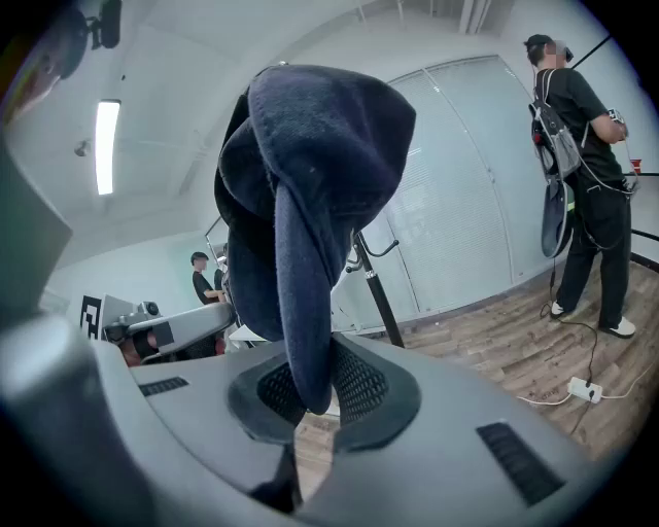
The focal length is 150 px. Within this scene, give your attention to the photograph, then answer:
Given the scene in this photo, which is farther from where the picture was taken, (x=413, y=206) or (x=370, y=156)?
(x=413, y=206)

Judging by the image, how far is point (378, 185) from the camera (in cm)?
9.5

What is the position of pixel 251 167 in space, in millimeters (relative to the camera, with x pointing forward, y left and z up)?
(91, 54, 65)

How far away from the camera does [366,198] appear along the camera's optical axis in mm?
96

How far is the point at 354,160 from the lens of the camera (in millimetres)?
84

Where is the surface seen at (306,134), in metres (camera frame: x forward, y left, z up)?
(0.071, 0.013, 0.070)

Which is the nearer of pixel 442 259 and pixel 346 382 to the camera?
pixel 346 382

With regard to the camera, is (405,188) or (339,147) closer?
(339,147)

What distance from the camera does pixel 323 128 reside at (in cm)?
7.1

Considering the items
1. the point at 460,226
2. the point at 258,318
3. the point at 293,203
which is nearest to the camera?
the point at 293,203

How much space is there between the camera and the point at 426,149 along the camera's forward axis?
0.991 m

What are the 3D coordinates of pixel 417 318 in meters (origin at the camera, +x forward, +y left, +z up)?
(1.466, -0.919, -0.600)

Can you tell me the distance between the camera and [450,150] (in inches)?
36.15

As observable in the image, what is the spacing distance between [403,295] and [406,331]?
0.373 meters

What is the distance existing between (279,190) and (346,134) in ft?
0.173

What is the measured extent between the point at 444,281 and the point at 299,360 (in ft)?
5.305

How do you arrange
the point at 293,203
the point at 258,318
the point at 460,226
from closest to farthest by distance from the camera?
1. the point at 293,203
2. the point at 258,318
3. the point at 460,226

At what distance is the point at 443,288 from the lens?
4.217 feet

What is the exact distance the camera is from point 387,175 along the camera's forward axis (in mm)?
94

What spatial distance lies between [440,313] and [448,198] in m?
1.103

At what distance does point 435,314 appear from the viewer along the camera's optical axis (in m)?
1.372

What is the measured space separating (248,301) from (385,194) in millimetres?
126

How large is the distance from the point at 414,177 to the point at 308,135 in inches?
55.69
